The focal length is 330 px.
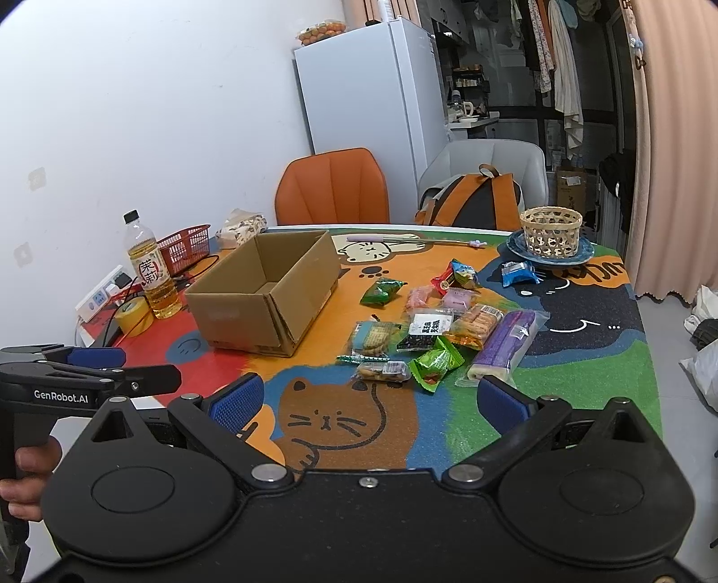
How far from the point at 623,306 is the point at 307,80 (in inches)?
57.60

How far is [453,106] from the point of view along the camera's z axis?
6.851 ft

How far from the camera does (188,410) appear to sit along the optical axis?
77 mm

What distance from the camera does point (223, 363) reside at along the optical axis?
1.439 feet

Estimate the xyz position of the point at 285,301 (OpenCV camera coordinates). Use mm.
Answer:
(-101, 6, 405)

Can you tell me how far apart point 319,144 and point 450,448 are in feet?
4.738

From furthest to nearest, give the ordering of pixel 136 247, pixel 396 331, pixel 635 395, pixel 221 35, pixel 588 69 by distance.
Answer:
pixel 588 69, pixel 221 35, pixel 136 247, pixel 396 331, pixel 635 395

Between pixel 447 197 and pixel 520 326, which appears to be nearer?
pixel 520 326

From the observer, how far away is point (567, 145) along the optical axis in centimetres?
220.2

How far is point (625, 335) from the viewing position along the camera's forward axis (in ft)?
1.108

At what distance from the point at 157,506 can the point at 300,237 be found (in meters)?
0.545

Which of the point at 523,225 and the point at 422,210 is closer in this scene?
the point at 523,225

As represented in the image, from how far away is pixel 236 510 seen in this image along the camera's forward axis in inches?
1.79

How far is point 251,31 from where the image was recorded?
1.015m

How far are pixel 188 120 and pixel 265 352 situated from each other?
0.958m

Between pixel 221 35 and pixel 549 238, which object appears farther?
pixel 221 35

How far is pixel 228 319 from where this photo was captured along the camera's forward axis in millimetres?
416

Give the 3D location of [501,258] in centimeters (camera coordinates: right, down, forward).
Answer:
(24.1, -6.7, 56.9)

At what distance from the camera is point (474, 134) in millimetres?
1965

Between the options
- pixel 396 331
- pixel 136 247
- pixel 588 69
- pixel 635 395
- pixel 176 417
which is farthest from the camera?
pixel 588 69

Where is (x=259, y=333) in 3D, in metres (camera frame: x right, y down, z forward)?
(-0.138, 0.048, 0.410)

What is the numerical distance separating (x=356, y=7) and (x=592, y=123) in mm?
2402

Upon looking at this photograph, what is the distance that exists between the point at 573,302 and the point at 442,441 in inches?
11.58
